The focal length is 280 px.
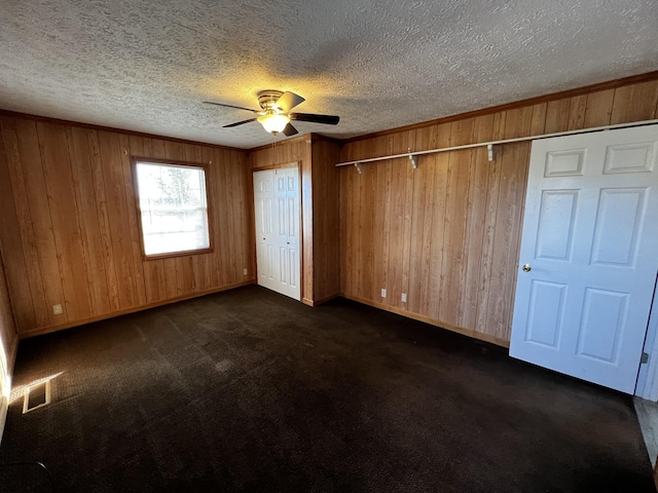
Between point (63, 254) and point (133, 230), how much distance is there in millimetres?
745

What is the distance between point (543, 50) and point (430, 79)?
2.22ft

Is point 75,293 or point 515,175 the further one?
point 75,293

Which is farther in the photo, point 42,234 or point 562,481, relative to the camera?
point 42,234

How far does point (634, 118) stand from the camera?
2127 mm

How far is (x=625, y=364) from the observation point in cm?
220

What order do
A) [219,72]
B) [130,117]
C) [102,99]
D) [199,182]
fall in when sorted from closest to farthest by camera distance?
[219,72], [102,99], [130,117], [199,182]

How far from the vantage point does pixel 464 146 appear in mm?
2850

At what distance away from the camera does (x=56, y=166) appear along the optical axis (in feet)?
10.3

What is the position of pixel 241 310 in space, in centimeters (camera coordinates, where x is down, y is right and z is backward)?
(90, -123, -391)

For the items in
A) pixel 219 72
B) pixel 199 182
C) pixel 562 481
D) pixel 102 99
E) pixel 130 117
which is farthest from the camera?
pixel 199 182

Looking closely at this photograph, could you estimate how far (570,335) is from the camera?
242cm

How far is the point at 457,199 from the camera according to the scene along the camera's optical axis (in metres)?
3.09

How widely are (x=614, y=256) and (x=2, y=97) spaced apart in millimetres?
5249

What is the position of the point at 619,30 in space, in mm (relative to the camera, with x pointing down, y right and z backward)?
(-1162, 1559, -1494)

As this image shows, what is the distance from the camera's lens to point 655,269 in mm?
2053

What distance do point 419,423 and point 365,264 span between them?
238 cm

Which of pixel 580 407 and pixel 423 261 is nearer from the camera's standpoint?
pixel 580 407

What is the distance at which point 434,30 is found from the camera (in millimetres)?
1506

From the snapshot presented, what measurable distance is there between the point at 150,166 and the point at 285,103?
9.10 feet

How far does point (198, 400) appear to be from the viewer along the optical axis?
2.17 meters

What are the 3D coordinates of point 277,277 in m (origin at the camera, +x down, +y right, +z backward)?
(0.53, -0.87, -4.68)

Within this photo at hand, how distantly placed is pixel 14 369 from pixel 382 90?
4099 millimetres
